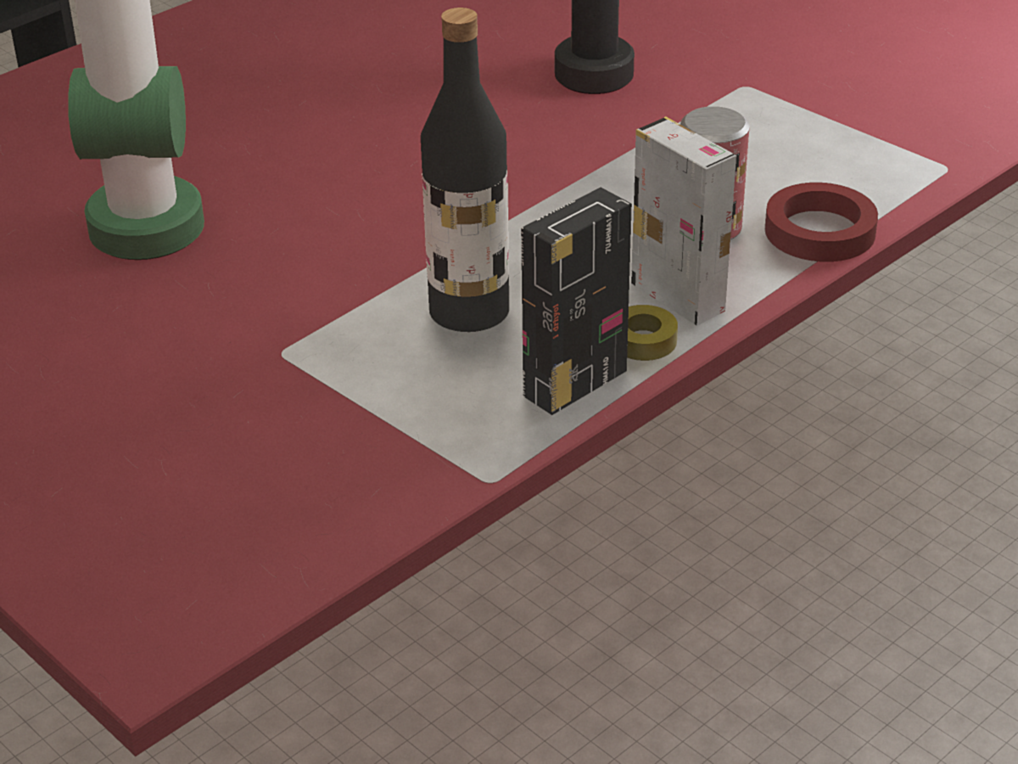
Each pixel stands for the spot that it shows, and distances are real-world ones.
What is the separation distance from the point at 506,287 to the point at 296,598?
0.408 m

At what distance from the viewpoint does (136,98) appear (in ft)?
5.620

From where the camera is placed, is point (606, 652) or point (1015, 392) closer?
point (606, 652)

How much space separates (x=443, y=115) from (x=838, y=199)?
467mm

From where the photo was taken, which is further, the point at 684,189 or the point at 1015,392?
the point at 1015,392

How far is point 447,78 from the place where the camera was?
156.0 centimetres

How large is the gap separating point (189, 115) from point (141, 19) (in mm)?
342

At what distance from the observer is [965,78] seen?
206.6cm

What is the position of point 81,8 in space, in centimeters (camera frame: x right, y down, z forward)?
(-39.1, -34.2, 167.2)

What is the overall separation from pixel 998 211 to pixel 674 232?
2030 millimetres

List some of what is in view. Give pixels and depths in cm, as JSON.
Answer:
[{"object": "box", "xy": [682, 219], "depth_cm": 164.3}, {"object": "bottle", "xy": [465, 190], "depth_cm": 159.6}]

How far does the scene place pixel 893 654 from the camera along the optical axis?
2.593m

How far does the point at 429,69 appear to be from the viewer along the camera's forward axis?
210.3 cm

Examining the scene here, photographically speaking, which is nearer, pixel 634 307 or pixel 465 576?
pixel 634 307

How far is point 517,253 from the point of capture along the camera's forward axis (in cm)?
179.3

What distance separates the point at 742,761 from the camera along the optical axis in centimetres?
244.1

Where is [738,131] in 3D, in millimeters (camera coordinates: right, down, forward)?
(218, -238, 1733)

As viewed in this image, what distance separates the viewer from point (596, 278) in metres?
1.542
